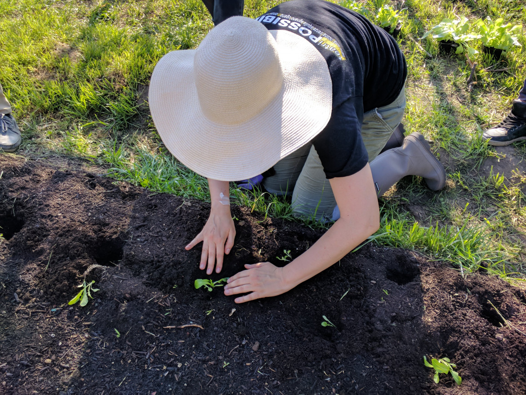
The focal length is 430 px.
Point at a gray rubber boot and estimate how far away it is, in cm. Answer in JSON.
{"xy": [405, 166], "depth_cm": 142.1}
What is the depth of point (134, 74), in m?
1.707
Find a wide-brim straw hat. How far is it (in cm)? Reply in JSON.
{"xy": [240, 98], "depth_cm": 80.0}
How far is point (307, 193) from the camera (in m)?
1.367
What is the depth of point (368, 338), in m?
1.027
